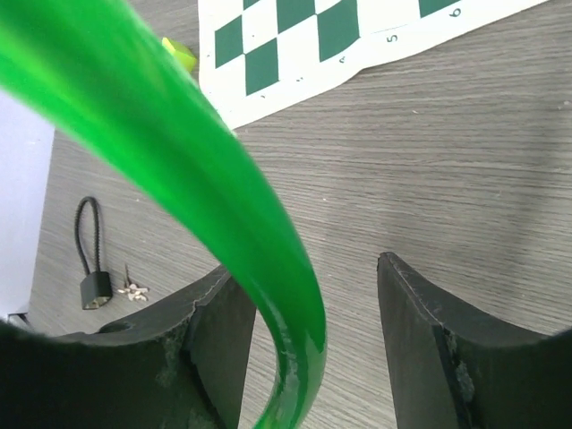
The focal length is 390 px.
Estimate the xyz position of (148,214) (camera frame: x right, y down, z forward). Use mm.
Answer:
(-136, 0, 400)

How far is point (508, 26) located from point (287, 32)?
0.15m

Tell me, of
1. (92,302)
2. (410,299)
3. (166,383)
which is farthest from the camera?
(92,302)

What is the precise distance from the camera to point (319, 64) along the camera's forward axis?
0.26 m

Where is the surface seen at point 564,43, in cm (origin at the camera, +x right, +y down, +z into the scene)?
(12.8, -7.9, 16.5)

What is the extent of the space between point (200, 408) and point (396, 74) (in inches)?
8.04

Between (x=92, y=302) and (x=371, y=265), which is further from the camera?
(x=92, y=302)

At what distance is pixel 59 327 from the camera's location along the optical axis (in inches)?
20.72

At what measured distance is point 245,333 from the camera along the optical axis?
4.98 inches

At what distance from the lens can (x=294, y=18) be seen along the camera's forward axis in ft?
0.92

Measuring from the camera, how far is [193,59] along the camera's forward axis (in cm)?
36.2

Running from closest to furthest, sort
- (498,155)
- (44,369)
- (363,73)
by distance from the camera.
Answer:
1. (44,369)
2. (498,155)
3. (363,73)

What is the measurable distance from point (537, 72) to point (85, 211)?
1.621 ft

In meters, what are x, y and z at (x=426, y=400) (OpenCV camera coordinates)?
(0.028, 0.038, 0.075)

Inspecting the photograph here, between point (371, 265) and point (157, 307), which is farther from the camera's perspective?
point (371, 265)

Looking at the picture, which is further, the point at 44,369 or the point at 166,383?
the point at 166,383

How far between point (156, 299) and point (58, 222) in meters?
0.27

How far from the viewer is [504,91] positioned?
0.18 metres

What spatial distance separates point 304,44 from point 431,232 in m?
0.16

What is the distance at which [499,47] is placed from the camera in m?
0.18

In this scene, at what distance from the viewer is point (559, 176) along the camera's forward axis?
0.16 meters

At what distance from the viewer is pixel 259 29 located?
1.008 ft

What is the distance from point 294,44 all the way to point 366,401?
0.24 metres
